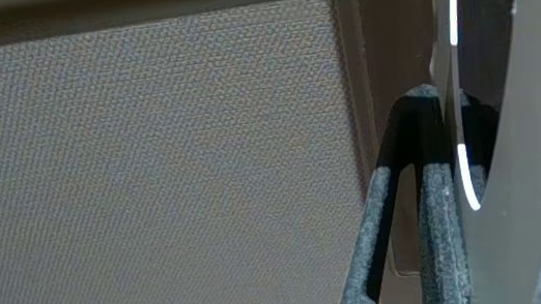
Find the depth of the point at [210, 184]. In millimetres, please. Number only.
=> 211
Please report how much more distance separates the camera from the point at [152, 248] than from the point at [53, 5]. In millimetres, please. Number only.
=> 142
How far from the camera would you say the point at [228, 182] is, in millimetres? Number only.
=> 210
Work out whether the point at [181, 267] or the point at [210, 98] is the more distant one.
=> point at [181, 267]
